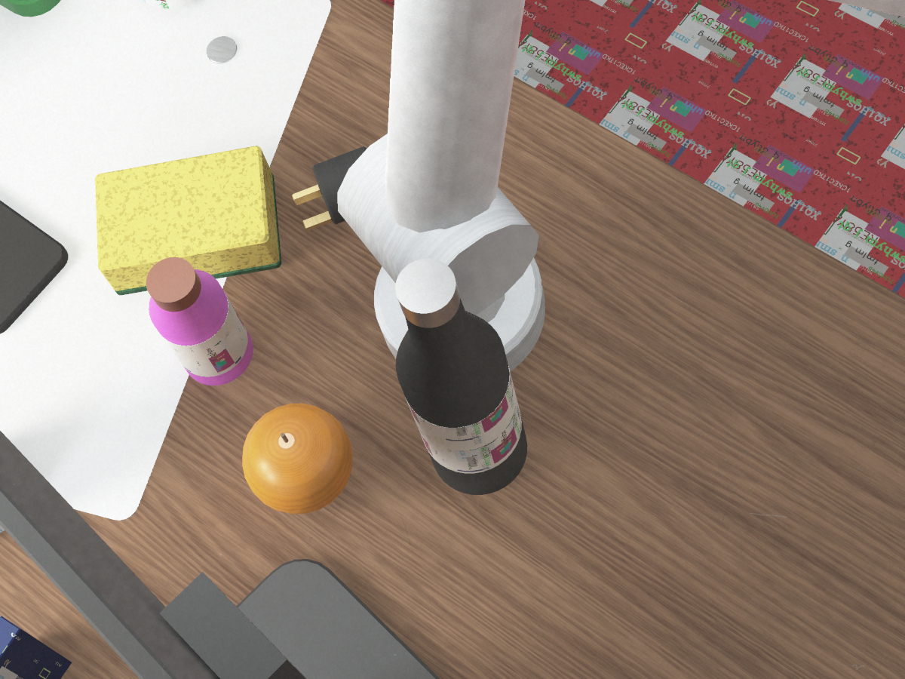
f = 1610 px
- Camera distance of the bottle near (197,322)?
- Roughly 96.4 cm from the viewpoint.
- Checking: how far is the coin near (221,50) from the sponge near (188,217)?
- 16.0 cm
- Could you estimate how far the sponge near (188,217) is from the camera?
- Estimated at 104.4 cm.
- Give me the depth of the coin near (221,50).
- 114.2 cm, roughly.
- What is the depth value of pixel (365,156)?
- Somewhere near 90.5 cm.
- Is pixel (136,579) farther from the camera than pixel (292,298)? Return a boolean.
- false
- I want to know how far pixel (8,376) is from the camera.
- That's 105.9 cm.
